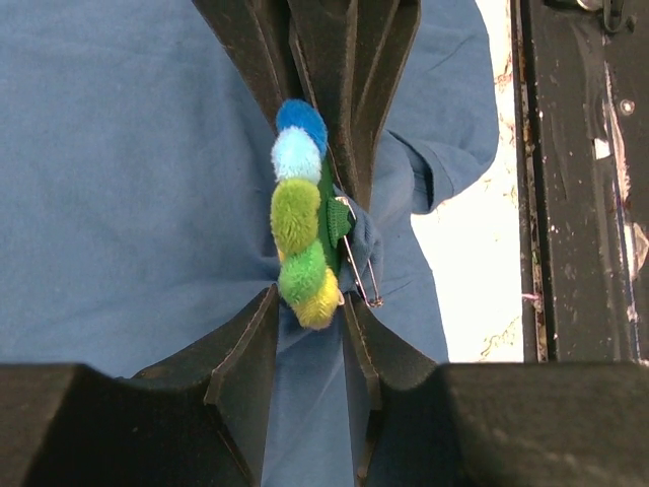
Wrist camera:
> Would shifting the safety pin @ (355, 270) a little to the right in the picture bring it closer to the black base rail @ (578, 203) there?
Yes
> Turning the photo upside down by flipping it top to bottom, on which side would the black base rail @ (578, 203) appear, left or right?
Right
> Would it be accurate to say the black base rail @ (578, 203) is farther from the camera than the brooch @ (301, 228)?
Yes
